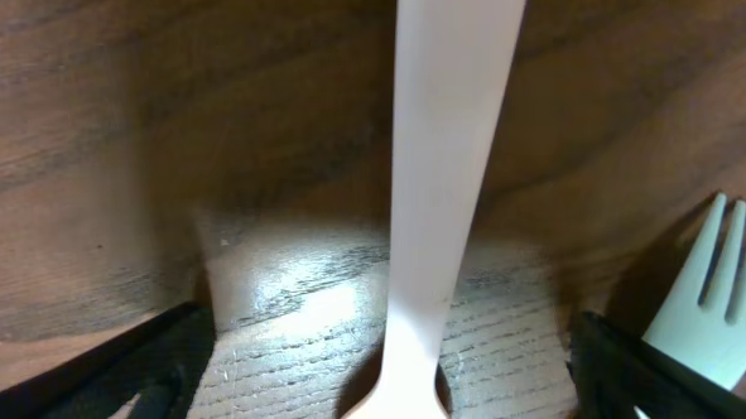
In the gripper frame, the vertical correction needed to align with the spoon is 0.072 metres up.
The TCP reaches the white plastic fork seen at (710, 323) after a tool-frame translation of 0.069 metres right, 0.009 metres up and 0.005 metres back.
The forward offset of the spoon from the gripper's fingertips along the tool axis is 0.006 metres.
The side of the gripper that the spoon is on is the right.
